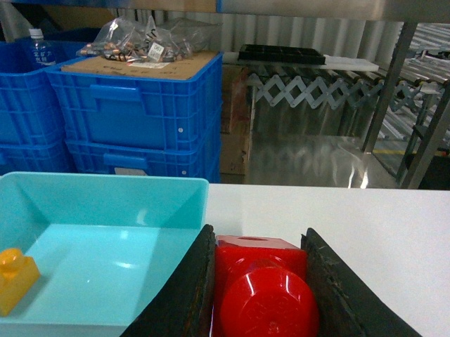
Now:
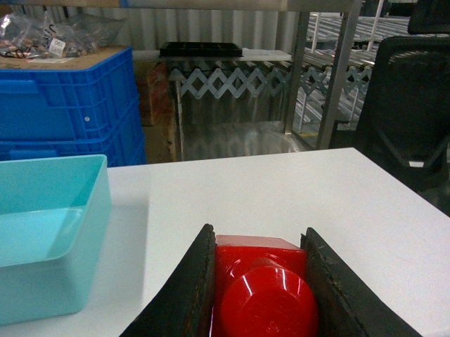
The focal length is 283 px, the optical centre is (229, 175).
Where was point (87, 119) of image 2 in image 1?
[181, 130]
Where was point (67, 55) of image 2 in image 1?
[163, 60]
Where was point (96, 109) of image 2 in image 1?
[191, 121]
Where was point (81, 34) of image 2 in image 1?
[178, 38]
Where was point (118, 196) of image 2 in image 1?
[209, 219]
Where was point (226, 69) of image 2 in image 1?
[305, 77]
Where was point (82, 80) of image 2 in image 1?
[184, 91]
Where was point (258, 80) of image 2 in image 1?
[339, 91]
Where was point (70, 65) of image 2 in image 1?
[168, 72]
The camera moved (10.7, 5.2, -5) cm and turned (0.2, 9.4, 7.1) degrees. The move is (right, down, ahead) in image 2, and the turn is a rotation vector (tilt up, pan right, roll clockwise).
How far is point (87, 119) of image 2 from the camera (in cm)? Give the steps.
Same point in image 1: (181, 130)
Lens distortion: small
Without the rotation = (181, 130) rotated by (-0.2, -9.4, -7.1) degrees = (126, 139)
Shift in x = 126 - 87 = 39 px
Pixels from centre = 126 - 229 = -103 px
Depth = (focal length * move right - pixels from centre * move ahead) / shift = (283 * 10.7 - (-103) * (-5)) / 39 = (3028.1 - 515) / 39 = 2513.1 / 39 = 64.4 cm
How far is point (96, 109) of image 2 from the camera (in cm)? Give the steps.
Same point in image 1: (191, 121)
Lens distortion: small
Without the rotation = (191, 121) rotated by (-0.2, -9.4, -7.1) degrees = (136, 128)
Shift in x = 136 - 96 = 40 px
Pixels from centre = 136 - 229 = -93 px
Depth = (focal length * move right - pixels from centre * move ahead) / shift = (283 * 10.7 - (-93) * (-5)) / 40 = (3028.1 - 465) / 40 = 2563.1 / 40 = 64.1 cm
